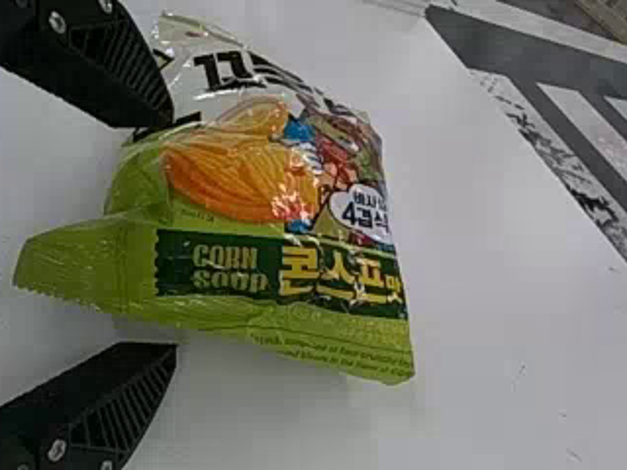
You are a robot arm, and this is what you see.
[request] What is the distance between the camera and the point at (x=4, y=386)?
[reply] 16.4 centimeters
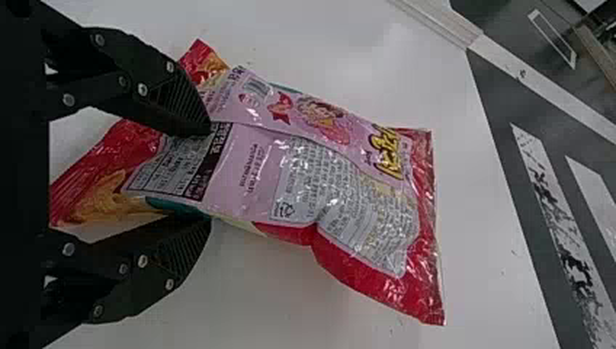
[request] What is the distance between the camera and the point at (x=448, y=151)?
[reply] 40.7 centimeters
